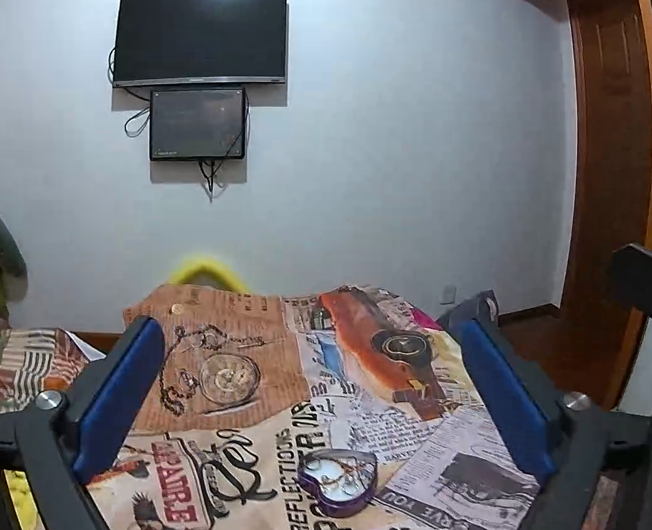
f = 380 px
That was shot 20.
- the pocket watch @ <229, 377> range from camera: 76.7 cm
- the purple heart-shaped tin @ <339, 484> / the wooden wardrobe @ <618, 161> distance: 207.8 cm
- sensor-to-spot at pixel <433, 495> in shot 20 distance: 40.1 cm
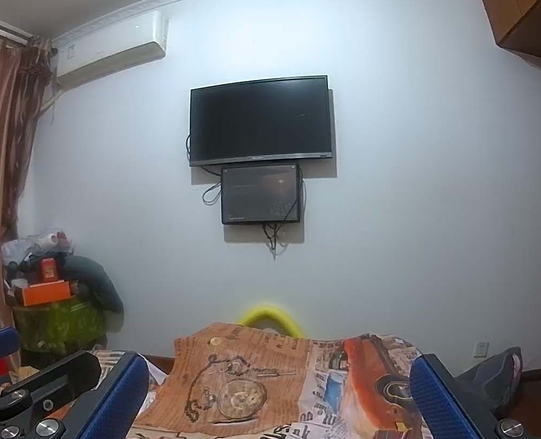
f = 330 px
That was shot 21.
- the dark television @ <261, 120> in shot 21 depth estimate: 162.3 cm
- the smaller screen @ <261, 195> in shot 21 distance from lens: 162.1 cm
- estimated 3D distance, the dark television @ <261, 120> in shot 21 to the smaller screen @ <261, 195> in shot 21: 38.4 cm
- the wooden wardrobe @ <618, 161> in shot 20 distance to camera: 156.0 cm
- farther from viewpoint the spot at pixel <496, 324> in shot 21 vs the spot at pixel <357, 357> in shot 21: the spot at pixel <496, 324> in shot 21
